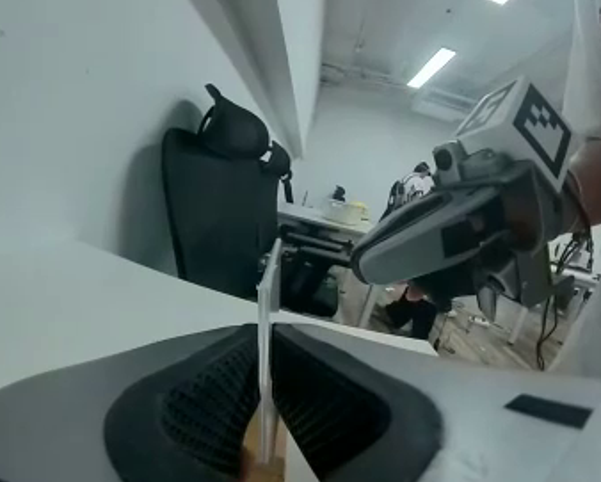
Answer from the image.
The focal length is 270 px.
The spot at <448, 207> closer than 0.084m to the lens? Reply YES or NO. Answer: NO
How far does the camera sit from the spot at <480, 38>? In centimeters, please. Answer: 245.7cm
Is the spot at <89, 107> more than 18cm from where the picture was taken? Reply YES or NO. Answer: YES
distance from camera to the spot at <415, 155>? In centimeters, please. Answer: 429.3cm
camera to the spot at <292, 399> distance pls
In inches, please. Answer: 4.0in
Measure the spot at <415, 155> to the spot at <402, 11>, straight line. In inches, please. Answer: 93.4in
